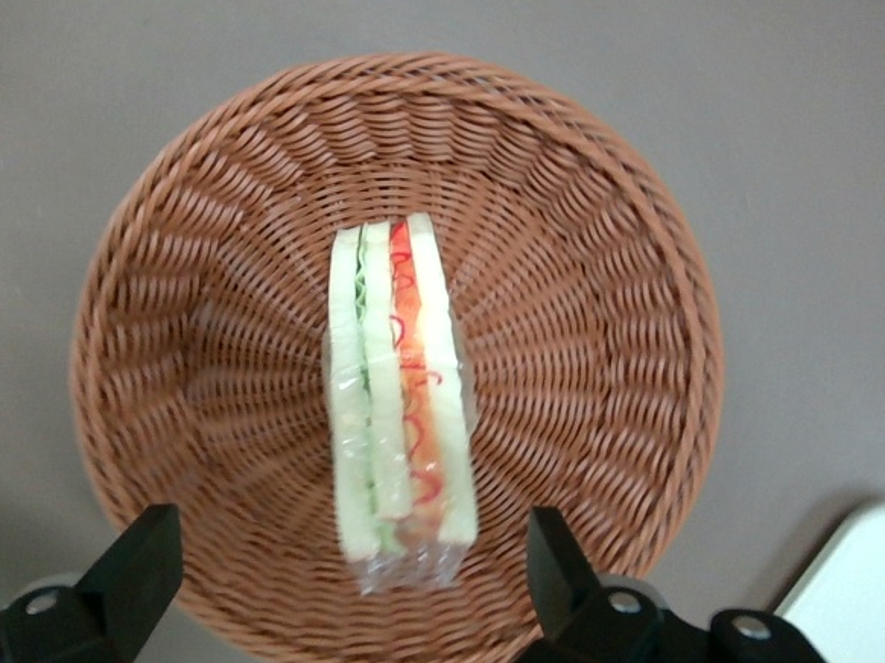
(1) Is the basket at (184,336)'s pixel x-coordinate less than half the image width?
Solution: yes
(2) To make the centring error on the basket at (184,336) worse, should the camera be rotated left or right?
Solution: right
